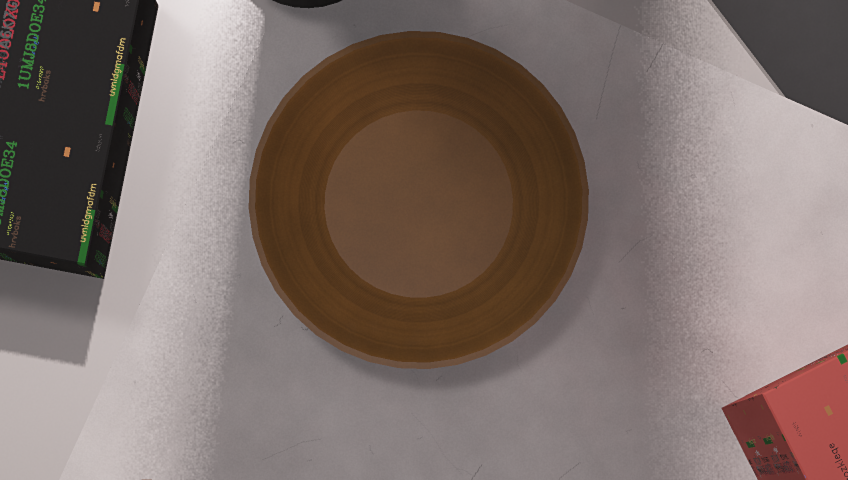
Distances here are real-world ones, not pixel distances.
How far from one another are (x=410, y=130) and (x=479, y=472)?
164 millimetres

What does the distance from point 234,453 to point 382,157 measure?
6.10 inches

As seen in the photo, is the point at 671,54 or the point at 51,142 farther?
the point at 671,54

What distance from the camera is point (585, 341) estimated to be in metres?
1.305

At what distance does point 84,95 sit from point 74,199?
0.047 m

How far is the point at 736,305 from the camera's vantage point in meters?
1.307

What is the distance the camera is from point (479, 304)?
1.296 meters

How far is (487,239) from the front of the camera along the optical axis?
1.305 meters

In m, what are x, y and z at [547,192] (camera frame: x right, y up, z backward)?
(0.058, 0.022, -1.298)

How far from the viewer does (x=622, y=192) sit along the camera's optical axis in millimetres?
1312

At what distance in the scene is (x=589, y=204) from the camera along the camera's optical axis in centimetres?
131.1

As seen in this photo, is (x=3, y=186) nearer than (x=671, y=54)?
Yes

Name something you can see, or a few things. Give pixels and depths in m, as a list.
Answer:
- plate (418, 200): 1.307 m

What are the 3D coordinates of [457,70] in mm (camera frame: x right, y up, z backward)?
(16, 79, -1301)

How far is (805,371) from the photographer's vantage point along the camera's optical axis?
116.0 cm

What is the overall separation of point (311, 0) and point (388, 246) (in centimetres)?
12.0

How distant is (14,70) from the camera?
1242 millimetres
